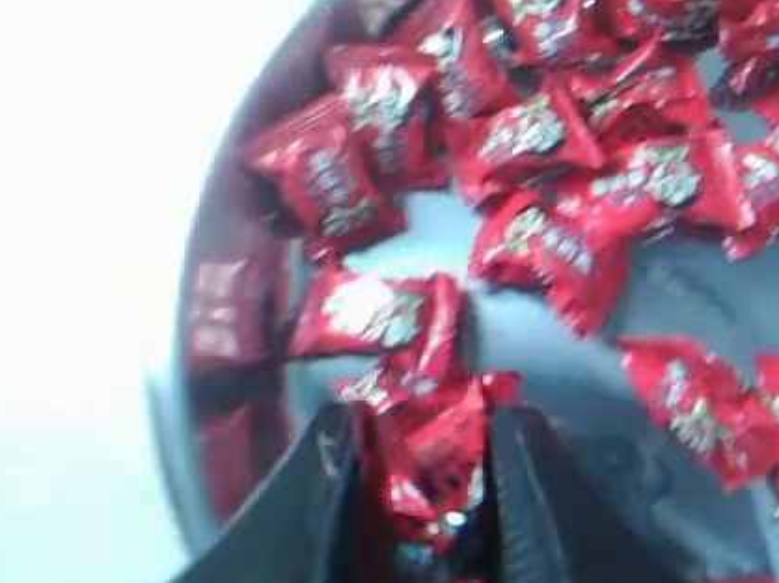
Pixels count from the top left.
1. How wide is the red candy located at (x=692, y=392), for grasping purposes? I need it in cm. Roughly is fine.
2 centimeters, roughly.
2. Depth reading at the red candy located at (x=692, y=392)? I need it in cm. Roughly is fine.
I'd say 22 centimeters.
